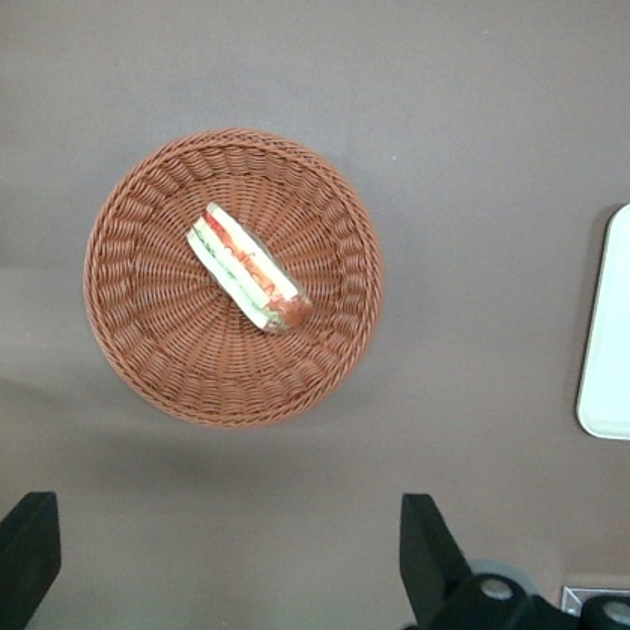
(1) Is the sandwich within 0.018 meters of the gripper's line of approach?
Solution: No
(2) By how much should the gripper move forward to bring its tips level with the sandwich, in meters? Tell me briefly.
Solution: Still 0.370 meters.
